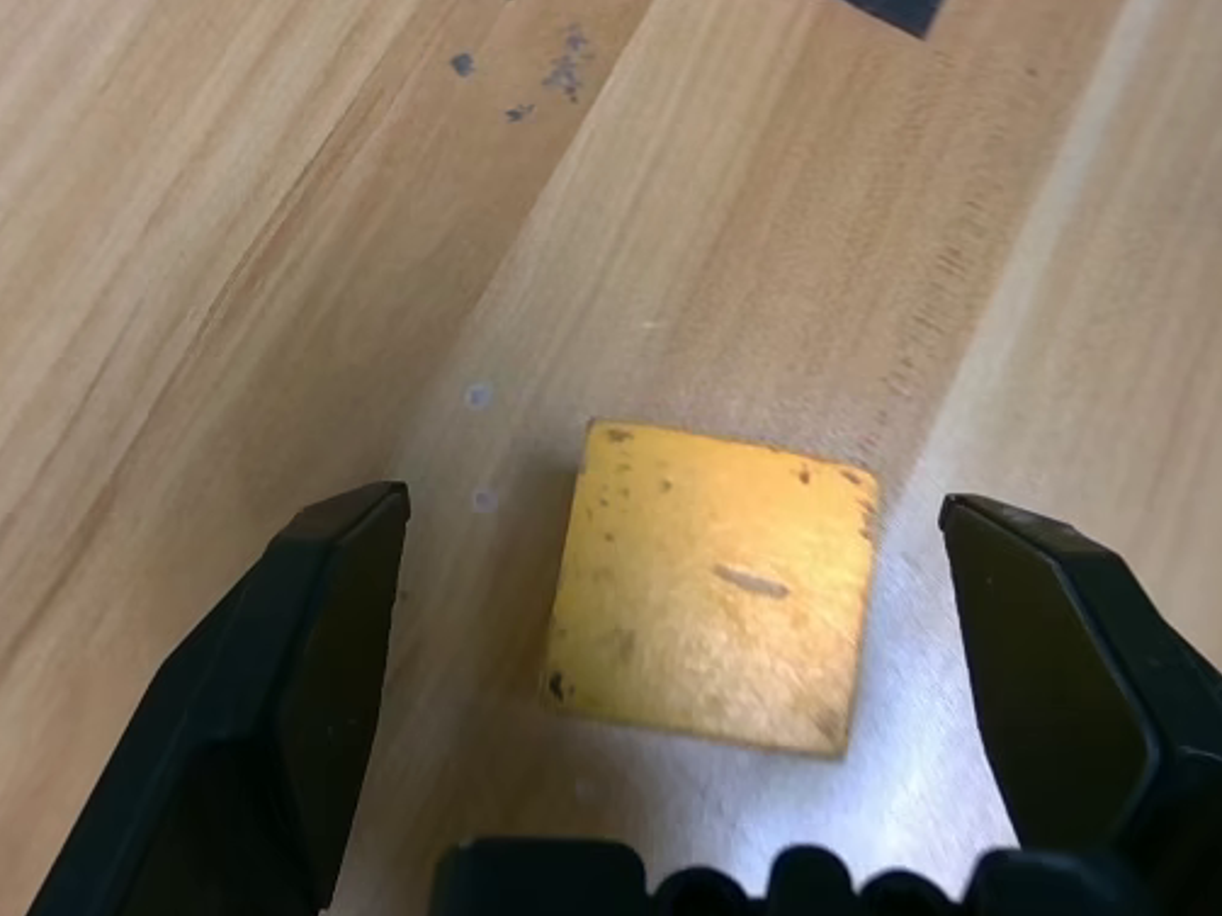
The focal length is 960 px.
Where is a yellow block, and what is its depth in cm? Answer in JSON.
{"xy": [715, 586], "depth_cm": 12.0}
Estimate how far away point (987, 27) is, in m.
0.180
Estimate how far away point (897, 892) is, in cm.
6.8
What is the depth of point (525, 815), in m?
0.150
